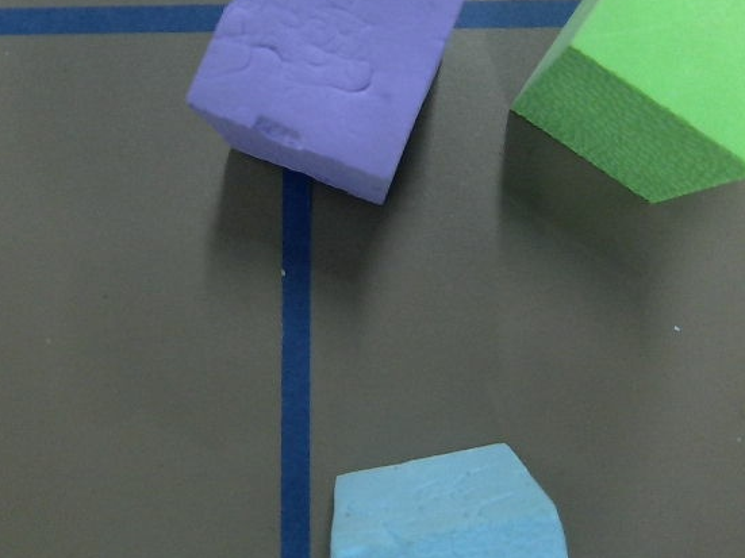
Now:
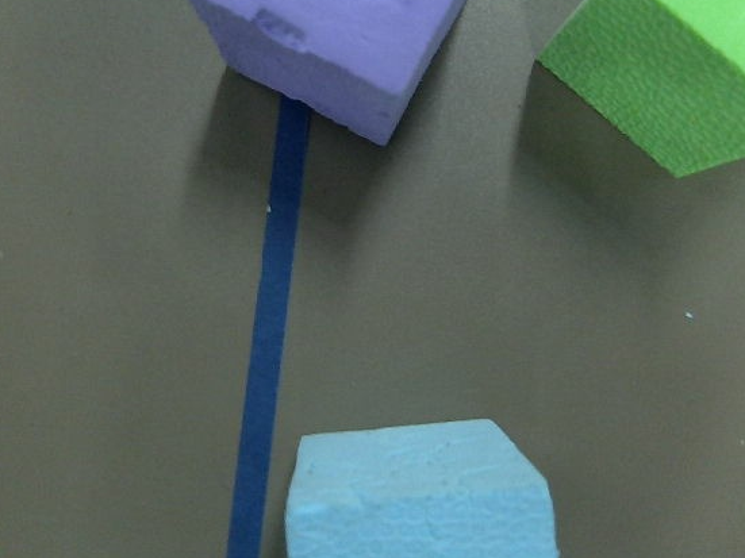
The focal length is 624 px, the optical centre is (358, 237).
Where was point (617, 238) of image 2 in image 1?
[602, 264]
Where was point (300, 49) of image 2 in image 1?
[298, 147]
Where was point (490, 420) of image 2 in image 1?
[504, 444]
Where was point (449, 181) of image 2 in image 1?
[444, 229]
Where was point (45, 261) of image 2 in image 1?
[87, 342]
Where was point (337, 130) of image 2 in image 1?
[337, 194]
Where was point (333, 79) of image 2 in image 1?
[329, 165]
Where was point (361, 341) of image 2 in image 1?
[380, 383]
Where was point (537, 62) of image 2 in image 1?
[512, 112]
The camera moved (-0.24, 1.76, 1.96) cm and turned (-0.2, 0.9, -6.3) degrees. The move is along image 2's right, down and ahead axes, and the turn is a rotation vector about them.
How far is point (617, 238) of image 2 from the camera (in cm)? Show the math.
In image 1: (602, 264)
Lens distortion: small
Corrected for the turn = (602, 264) rotated by (0.2, -0.9, 6.3) degrees = (586, 288)
Disparity in y = 288 - 238 = 50 px
Pixels from centre = 288 - 237 = 51 px
Depth = (focal length * move down - pixels from centre * move ahead) / disparity = (624 * 1.76 - 51 * 1.96) / 50 = (1098.24 - 99.96) / 50 = 998.28 / 50 = 20.0 cm
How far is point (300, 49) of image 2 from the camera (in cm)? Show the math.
In image 1: (298, 147)
Lens distortion: small
Corrected for the turn = (298, 147) rotated by (0.2, -0.9, 6.3) degrees = (298, 138)
Disparity in y = 138 - 49 = 89 px
Pixels from centre = 138 - 237 = -99 px
Depth = (focal length * move down - pixels from centre * move ahead) / disparity = (624 * 1.76 - (-99) * 1.96) / 89 = (1098.24 - (-194.04)) / 89 = 1292.28 / 89 = 14.5 cm
